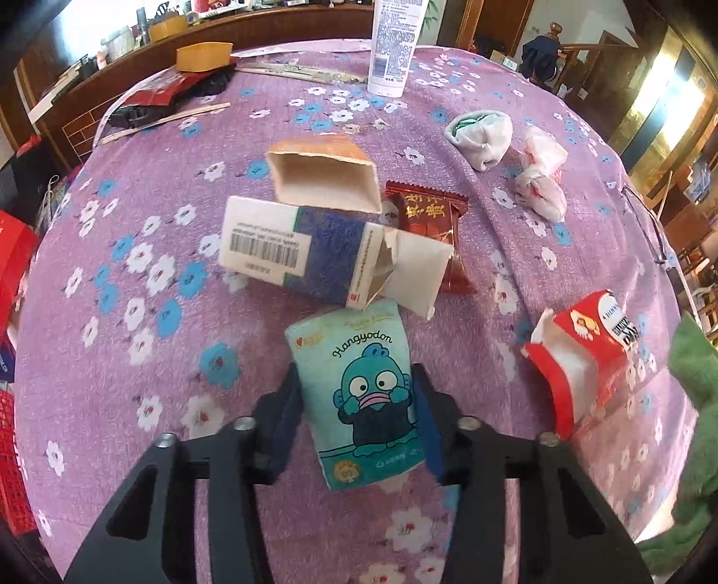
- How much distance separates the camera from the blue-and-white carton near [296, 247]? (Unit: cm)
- 11.1 cm.
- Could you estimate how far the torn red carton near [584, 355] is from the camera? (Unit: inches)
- 4.4 in.
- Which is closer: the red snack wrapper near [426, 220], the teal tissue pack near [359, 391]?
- The teal tissue pack.
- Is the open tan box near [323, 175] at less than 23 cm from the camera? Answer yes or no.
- Yes.
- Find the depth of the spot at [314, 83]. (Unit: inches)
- 10.6 in.
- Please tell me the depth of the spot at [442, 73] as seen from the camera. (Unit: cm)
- 34.8 cm.
